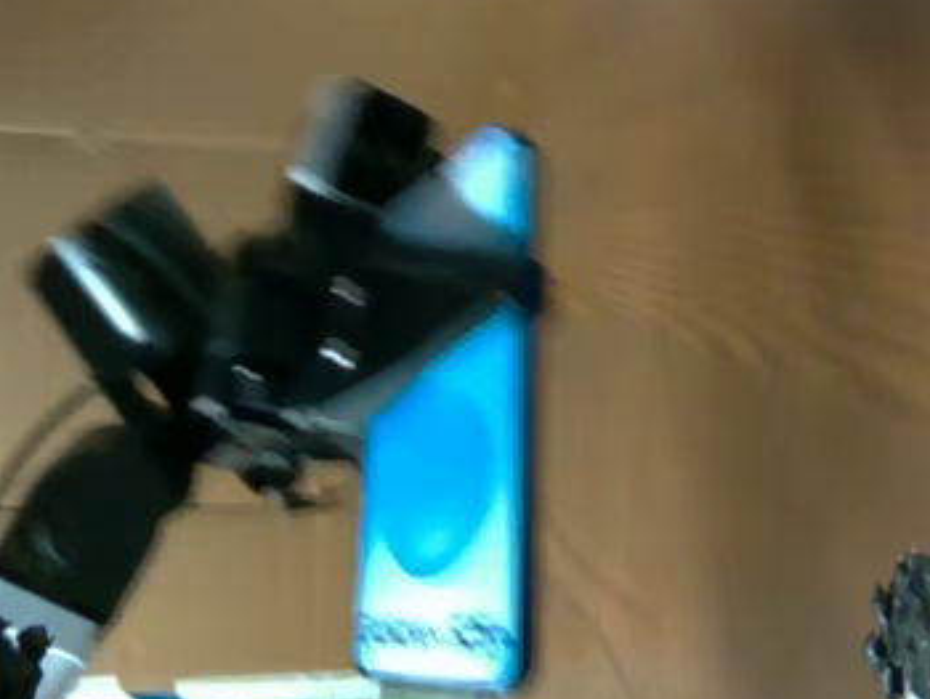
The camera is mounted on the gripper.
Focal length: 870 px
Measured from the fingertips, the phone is 0.146 metres away.
